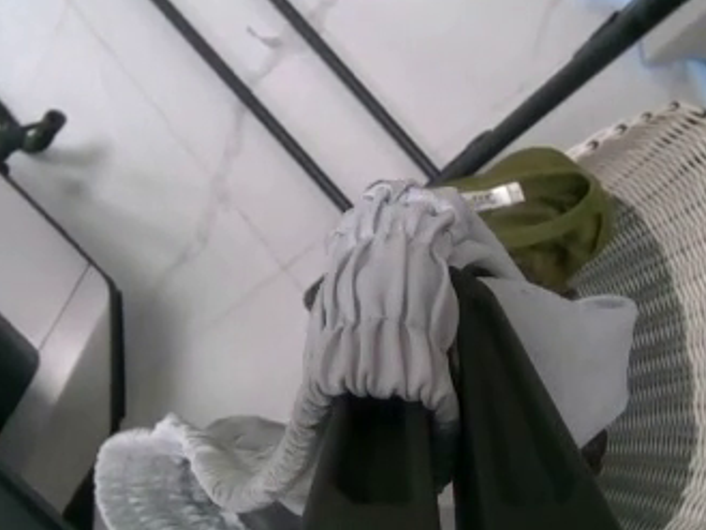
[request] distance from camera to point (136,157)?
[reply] around 94.6 centimetres
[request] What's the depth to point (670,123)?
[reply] around 66.4 centimetres
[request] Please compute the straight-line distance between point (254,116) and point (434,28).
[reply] around 33.6 centimetres
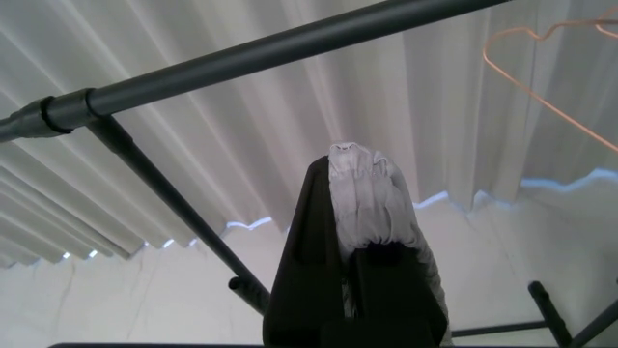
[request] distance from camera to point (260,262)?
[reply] around 143.1 centimetres
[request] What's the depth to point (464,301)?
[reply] around 109.7 centimetres
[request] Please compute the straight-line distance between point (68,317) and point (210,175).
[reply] around 105.7 centimetres
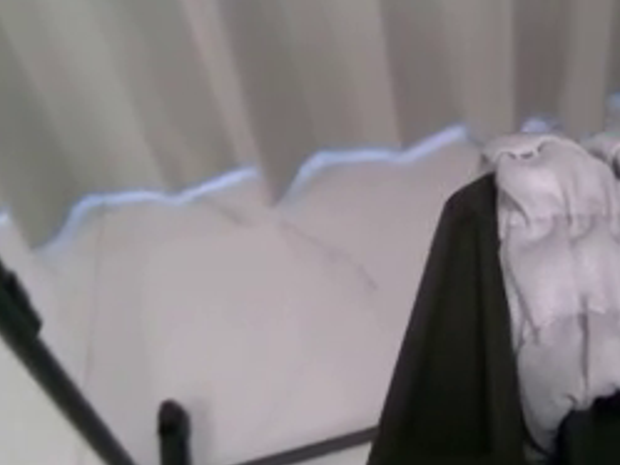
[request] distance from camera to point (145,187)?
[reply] around 148.4 centimetres
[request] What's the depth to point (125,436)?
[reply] around 117.9 centimetres
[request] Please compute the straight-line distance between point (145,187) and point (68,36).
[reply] around 31.2 centimetres
